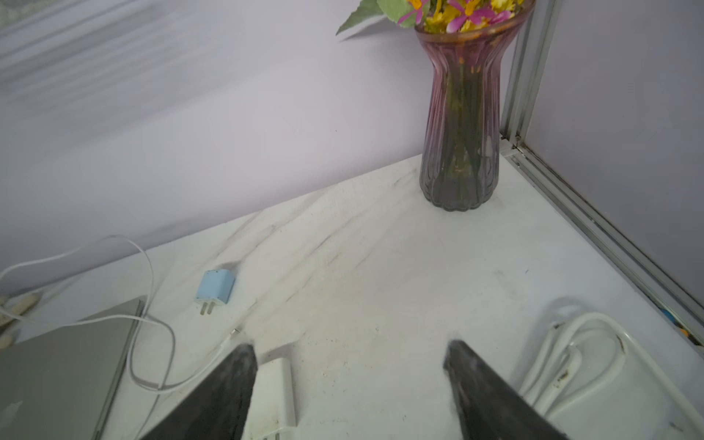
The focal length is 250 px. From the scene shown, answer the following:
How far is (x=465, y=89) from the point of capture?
0.248 metres

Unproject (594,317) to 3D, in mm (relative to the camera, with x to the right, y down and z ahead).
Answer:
(218, 84, 217)

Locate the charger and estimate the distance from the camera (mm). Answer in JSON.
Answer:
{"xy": [274, 392], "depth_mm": 265}

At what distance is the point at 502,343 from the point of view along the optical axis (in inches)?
9.35

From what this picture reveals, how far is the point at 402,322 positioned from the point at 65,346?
0.512 metres

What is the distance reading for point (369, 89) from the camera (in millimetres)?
383

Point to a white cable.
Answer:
(152, 282)

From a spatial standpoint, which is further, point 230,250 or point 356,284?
point 230,250

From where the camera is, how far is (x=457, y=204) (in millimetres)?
336

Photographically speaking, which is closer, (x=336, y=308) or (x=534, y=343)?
(x=534, y=343)

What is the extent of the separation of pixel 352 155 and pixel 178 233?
1.246ft

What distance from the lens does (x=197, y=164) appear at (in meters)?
0.417

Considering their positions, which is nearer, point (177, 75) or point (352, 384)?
point (352, 384)

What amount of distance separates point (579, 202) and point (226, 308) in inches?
20.00

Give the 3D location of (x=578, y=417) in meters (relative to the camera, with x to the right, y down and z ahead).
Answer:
(0.182, 0.148, 0.195)

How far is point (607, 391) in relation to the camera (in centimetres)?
19.8

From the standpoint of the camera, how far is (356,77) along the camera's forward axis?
1.211ft

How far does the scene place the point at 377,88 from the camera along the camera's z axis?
1.258 feet

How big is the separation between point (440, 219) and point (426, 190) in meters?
0.043
